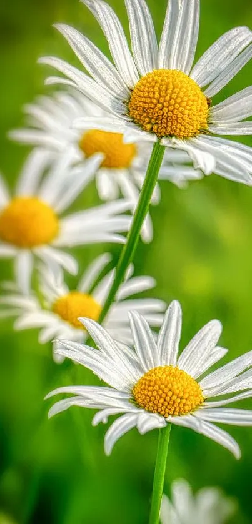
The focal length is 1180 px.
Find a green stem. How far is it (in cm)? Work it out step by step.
Pixel: (136, 224)
Edge pixels: (100, 323), (162, 145)
Size in pixels = √((162 - 100)² + (323 - 145)²) = 188 px
Real size ≈ 3.4 cm
Depth = focal length × real size / size in pixels = 1180 × 3.4 / 188 = 21.3 cm
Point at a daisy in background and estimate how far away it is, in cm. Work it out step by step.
Pixel: (95, 142)
Edge pixels: (25, 106), (181, 187)
Size in pixels = √((181 - 25)² + (187 - 106)²) = 176 px
Real size ≈ 4.6 cm
Depth = focal length × real size / size in pixels = 1180 × 4.6 / 176 = 30.8 cm
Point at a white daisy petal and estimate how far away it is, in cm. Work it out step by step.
Pixel: (85, 85)
Edge pixels: (43, 57), (121, 111)
Size in pixels = √((121 - 43)² + (111 - 57)²) = 95 px
Real size ≈ 1.7 cm
Depth = focal length × real size / size in pixels = 1180 × 1.7 / 95 = 21.1 cm
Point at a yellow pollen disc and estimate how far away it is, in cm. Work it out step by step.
Pixel: (169, 104)
Edge pixels: (132, 92), (207, 118)
Size in pixels = √((207 - 132)² + (118 - 92)²) = 79 px
Real size ≈ 1.5 cm
Depth = focal length × real size / size in pixels = 1180 × 1.5 / 79 = 22.4 cm
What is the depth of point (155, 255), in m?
0.359
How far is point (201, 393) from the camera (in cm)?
20.8
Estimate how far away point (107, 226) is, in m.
0.301
